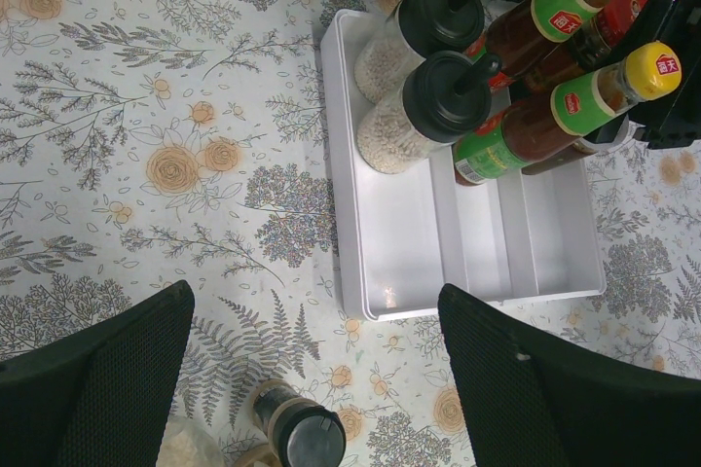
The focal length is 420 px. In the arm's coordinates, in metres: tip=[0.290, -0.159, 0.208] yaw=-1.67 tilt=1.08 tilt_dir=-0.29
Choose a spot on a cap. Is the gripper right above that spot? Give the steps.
Cap: pixel (652, 62)
Where the gripper would land: (235, 302)
Offset right in the picture ≈ 0.212 m
Offset up in the picture ≈ 0.139 m
Picture right, in the arm's axes = (cos(yaw), sin(yaw)) = (cos(-1.67), sin(-1.67)) = (-0.099, -0.995)
Picture up, in the arm's axes = (-sin(yaw), cos(yaw)) = (0.995, -0.099)
Move = offset right × picture right + offset up × picture up = 0.212 × (-0.099, -0.995) + 0.139 × (0.995, -0.099) = (0.117, -0.225) m
Target = tip + move = (0.290, -0.159) + (0.117, -0.225) = (0.407, -0.384) m
Distance to move = √(0.117² + (-0.225)²) = 0.254 m
Lined up (within 0.02 m)? 0.254 ≥ 0.02, so no
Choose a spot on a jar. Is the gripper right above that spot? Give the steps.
Jar: pixel (434, 107)
Where the gripper would land: (235, 302)
Offset right in the picture ≈ 0.116 m
Offset up in the picture ≈ 0.133 m
Picture right, in the arm's axes = (cos(yaw), sin(yaw)) = (cos(-1.67), sin(-1.67)) = (-0.099, -0.995)
Picture up, in the arm's axes = (-sin(yaw), cos(yaw)) = (0.995, -0.099)
Move = offset right × picture right + offset up × picture up = 0.116 × (-0.099, -0.995) + 0.133 × (0.995, -0.099) = (0.121, -0.129) m
Target = tip + move = (0.290, -0.159) + (0.121, -0.129) = (0.411, -0.288) m
Distance to move = √(0.121² + (-0.129)²) = 0.177 m
Lined up (within 0.02 m)? 0.177 ≥ 0.02, so no
